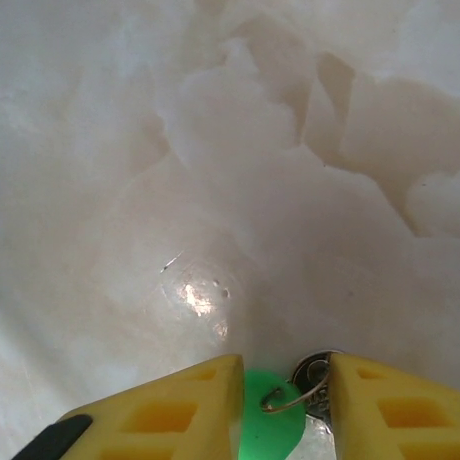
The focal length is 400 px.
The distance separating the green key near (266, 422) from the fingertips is 13 mm.
